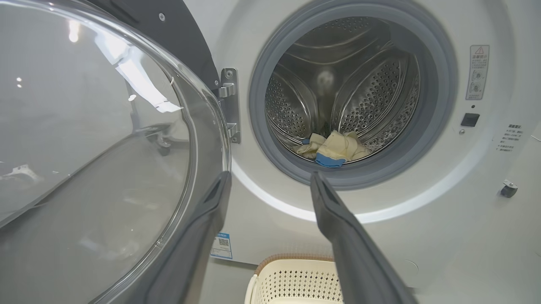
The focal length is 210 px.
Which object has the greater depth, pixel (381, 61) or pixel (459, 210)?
Pixel (381, 61)
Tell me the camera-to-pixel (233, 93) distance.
Approximately 357 mm
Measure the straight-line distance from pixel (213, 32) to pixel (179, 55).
Approximately 101 mm
